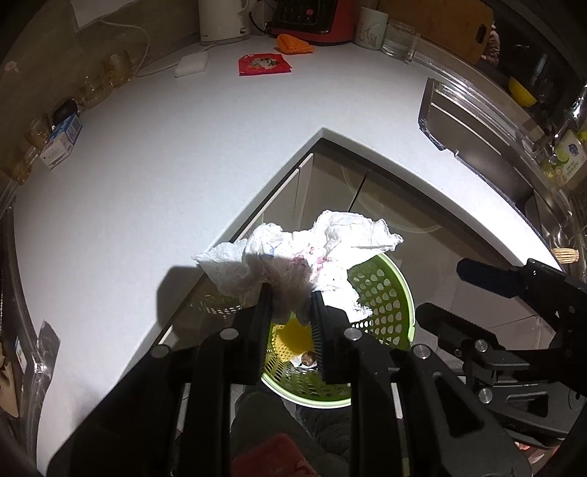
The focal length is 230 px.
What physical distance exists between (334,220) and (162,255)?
0.453 feet

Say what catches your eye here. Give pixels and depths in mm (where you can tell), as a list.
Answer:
- kettle (223, 18)
- white block (191, 64): 316 mm
- steel sink (477, 146)
- red packet (262, 64): 324 mm
- green perforated basket (388, 304): 348 mm
- small carton (62, 141)

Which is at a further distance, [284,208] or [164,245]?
[284,208]

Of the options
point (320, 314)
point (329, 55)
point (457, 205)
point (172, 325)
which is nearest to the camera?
point (320, 314)

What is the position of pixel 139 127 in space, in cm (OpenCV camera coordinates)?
(-21.9, -16.2, 24.6)

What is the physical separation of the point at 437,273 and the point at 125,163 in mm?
505

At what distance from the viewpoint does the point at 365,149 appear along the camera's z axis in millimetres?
237

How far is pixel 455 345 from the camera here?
0.083 metres

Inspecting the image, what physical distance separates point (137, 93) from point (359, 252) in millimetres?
496

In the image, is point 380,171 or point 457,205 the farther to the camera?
point 380,171

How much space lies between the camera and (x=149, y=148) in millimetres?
223

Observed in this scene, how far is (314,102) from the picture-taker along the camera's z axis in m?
0.271

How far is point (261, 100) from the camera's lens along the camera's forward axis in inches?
10.55

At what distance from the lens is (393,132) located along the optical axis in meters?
0.252

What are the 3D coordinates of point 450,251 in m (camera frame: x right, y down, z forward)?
(0.245, 0.019, 0.280)

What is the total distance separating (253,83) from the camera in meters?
0.295

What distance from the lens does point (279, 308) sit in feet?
0.373

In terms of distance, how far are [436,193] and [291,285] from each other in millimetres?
215
